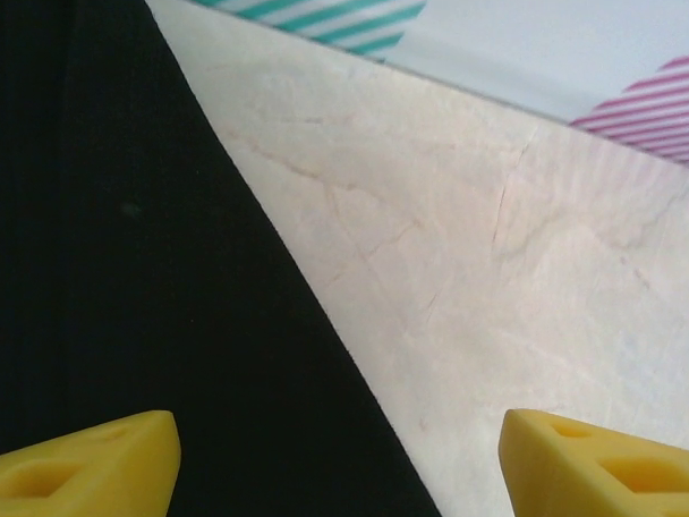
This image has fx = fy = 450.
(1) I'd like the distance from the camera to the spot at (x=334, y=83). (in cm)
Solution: 13 cm
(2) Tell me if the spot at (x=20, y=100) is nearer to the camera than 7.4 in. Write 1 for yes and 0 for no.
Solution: 1
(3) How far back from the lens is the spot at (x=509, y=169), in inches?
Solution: 6 in
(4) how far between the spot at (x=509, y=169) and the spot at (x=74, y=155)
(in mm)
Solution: 131 mm
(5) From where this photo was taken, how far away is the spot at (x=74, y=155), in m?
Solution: 0.10 m
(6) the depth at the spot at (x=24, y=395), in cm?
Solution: 9 cm
